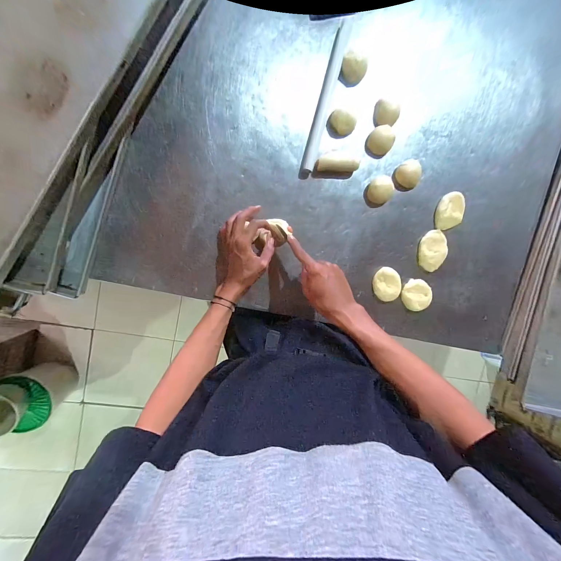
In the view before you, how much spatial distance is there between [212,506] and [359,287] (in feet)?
1.567

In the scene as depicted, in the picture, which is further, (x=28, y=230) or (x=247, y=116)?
(x=247, y=116)

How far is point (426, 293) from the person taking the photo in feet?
1.894

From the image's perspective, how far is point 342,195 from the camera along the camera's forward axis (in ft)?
1.775

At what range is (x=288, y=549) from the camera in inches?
6.53

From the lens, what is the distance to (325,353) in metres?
0.421

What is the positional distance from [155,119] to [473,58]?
27.02 inches

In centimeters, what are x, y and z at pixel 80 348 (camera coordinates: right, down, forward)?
(-105.8, 36.2, 131.5)

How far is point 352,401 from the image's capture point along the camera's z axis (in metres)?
0.321

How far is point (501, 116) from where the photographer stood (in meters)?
0.570

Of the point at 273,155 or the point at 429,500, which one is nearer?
the point at 429,500

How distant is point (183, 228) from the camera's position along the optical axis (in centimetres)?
49.5

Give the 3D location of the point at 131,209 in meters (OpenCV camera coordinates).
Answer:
(-0.289, -0.138, 0.480)

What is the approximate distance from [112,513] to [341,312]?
354 millimetres

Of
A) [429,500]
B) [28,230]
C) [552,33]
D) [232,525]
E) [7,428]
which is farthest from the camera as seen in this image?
[7,428]

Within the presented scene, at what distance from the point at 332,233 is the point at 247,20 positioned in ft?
1.447

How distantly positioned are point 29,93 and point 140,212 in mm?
207

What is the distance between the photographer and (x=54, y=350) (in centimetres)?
130.0

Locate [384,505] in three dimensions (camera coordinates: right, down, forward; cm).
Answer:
(7.8, 16.8, 18.6)

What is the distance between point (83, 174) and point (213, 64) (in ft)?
1.032

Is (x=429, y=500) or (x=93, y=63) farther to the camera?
(x=93, y=63)

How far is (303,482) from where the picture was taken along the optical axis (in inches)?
8.13

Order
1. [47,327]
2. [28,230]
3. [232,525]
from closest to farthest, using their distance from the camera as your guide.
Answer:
1. [232,525]
2. [28,230]
3. [47,327]
